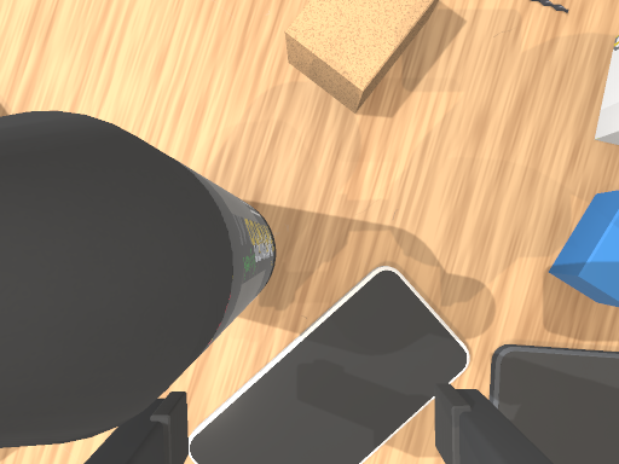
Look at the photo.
Looking at this photo, what's the depth of the box seen at <353, 42>? Report lengths in cm. Tell me briefly.

Depth: 18.4 cm.

Distance between the phone seen at <339, 382> and the box seen at <353, 42> please
Report lengths in cm. Tell me briefly.

The distance is about 17.9 cm.

Judge whether the bottle seen at <109, 273> lies more than 12 cm away from the camera.

No

Can you measure the block seen at <594, 251> to the bottle seen at <109, 273>? Report lengths in cm. Tell me briefly.

~22.3 cm

How far apart are point <548, 25> and point <590, 400> in real space, point to point? Report lengths in cm. Tell me briefly.

Around 21.7 cm, point to point.

How much distance separates the camera from point <421, 79>? Report lengths in cm. Tell me briefly.

I'd estimate 21.8 cm.

